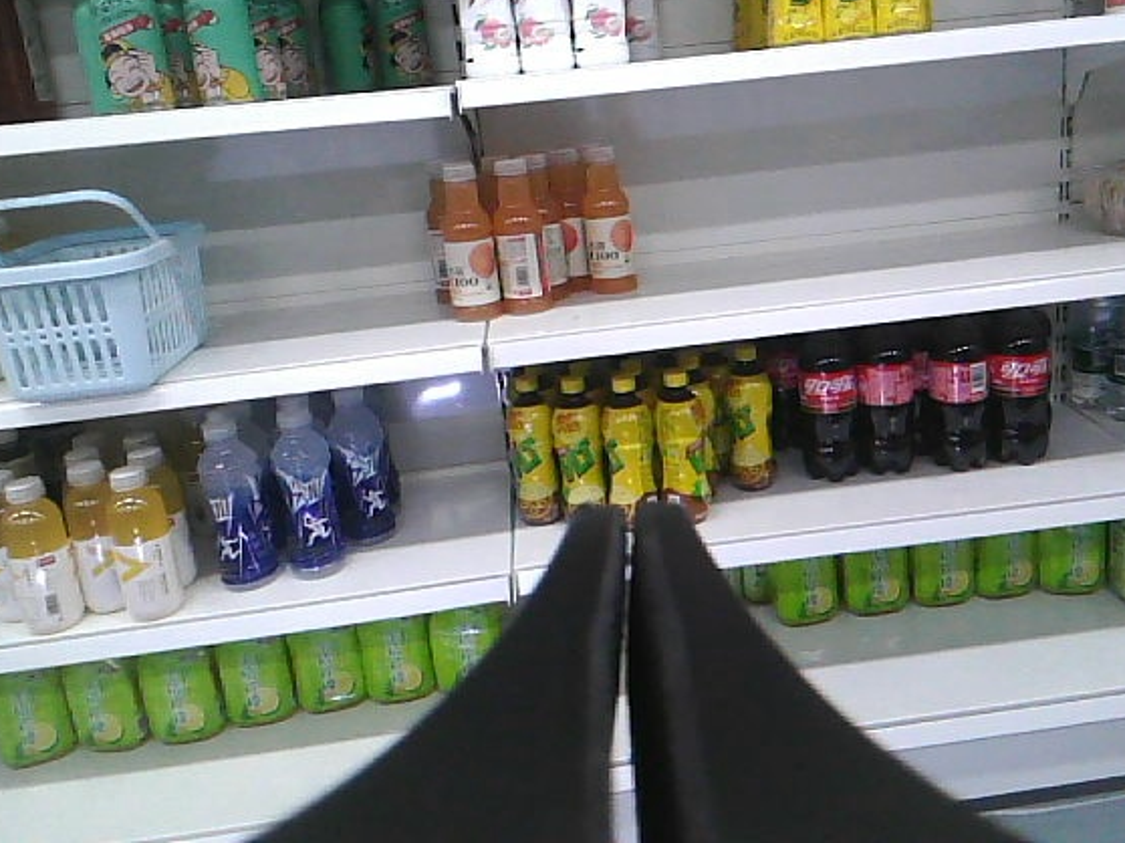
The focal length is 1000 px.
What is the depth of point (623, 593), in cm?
9.7
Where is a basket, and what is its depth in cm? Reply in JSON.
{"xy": [95, 313], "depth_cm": 105.9}
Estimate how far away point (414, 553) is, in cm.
131.4
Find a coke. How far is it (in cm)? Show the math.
Location: (1019, 410)
Edges: (990, 387), (1049, 387)
Span in the image = 1049 − 990 = 59 px
True span ≈ 7.9 cm
Depth = focal length × true span / span in the image = 1000 × 7.9 / 59 = 133.9 cm
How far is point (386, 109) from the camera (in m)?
1.067
